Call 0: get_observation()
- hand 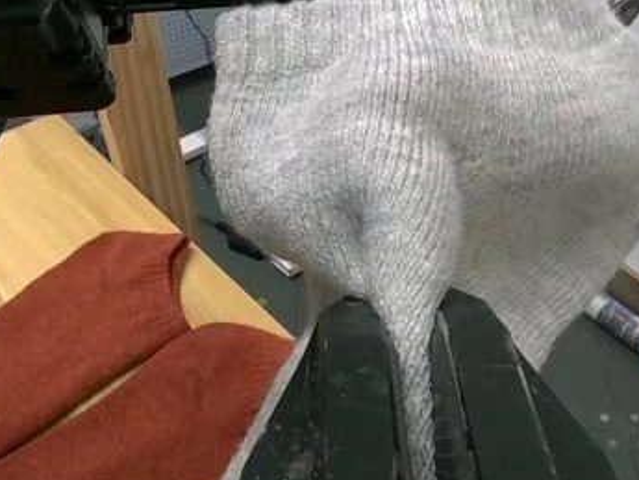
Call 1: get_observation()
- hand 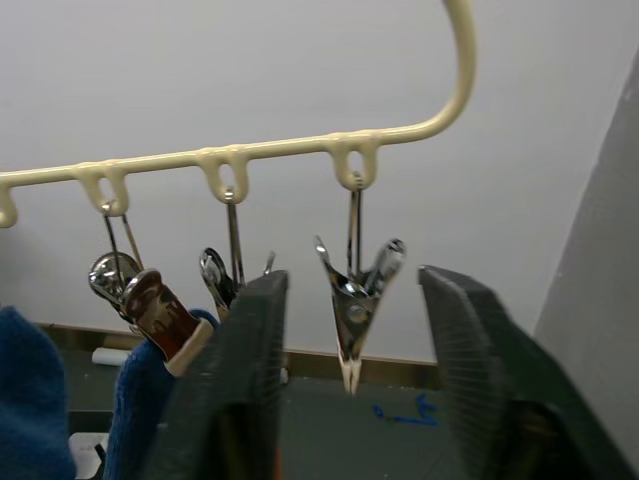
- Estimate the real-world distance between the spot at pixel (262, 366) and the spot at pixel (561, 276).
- ~38 inches
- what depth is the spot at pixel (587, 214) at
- ~30 inches
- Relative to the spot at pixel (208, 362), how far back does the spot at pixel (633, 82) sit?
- ~23 inches
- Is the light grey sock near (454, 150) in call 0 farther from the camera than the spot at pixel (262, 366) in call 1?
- Yes
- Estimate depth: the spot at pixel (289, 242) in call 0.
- ~4 inches
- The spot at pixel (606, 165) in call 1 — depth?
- ~28 inches
